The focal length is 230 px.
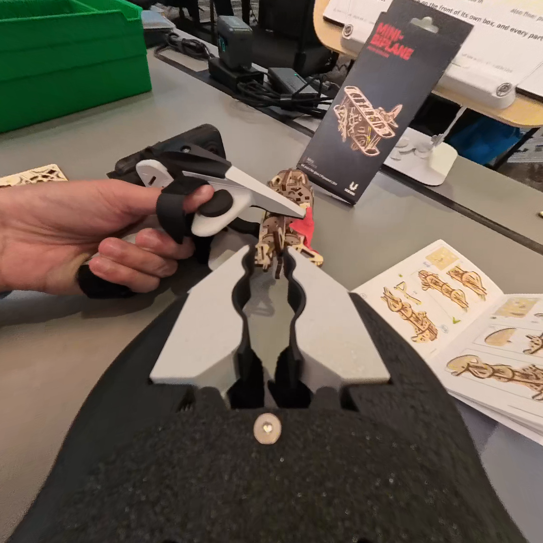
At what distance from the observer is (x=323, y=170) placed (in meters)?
0.30

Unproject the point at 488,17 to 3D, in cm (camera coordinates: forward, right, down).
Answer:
(23.8, 22.7, -26.6)

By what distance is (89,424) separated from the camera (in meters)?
0.05

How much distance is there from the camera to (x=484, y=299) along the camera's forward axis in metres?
0.25

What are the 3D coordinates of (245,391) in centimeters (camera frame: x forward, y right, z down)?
(17.5, -2.0, 9.2)

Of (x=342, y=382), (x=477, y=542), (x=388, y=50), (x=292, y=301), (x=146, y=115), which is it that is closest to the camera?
(x=477, y=542)

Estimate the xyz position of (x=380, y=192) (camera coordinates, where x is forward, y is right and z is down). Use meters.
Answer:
(0.337, 0.161, -0.117)

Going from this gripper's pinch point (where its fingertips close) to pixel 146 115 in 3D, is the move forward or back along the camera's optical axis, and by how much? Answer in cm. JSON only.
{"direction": "forward", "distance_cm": 21.8}

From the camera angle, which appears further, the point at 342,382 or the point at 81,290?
the point at 81,290

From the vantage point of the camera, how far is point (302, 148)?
1.232ft

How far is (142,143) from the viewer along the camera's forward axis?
0.33 m

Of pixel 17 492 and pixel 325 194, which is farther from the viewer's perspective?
pixel 325 194

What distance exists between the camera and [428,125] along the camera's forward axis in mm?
1548

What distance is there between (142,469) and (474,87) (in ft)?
1.29

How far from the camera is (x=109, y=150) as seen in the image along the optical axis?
0.31 metres

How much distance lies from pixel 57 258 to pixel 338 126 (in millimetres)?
313

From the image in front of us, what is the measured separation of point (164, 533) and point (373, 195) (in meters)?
0.37

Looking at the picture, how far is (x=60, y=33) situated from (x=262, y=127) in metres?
0.28

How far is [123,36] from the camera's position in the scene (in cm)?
33.5

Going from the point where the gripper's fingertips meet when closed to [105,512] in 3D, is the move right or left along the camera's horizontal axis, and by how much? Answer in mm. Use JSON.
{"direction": "left", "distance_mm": 28}

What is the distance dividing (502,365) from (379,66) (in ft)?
1.06

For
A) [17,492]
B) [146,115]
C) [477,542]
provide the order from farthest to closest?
[146,115] > [17,492] > [477,542]

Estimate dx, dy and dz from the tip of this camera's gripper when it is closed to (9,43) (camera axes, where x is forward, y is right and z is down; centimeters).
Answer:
(10.6, -29.6, -24.4)

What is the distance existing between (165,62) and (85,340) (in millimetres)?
601

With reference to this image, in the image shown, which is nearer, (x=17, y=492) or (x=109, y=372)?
(x=109, y=372)

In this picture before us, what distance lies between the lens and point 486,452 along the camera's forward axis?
0.17m

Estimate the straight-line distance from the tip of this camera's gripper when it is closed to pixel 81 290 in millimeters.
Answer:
141
